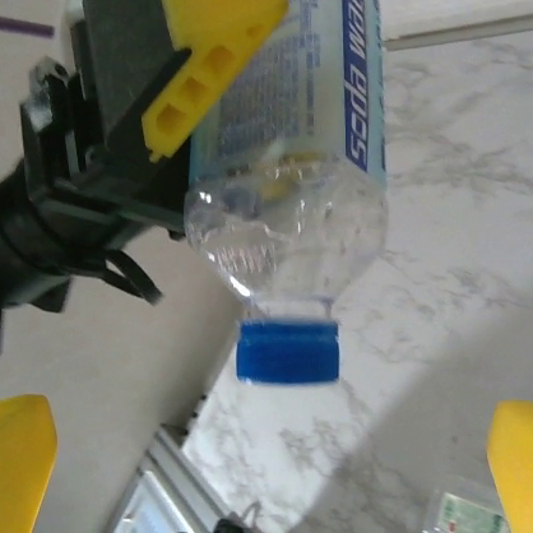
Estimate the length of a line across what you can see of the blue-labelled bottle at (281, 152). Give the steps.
Real span ≈ 6.0 cm
Edges: (193, 152), (383, 152)
Span in the image = 383 − 193 = 190 px
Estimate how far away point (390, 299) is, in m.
0.596
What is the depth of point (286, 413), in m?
0.628
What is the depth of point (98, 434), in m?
0.732
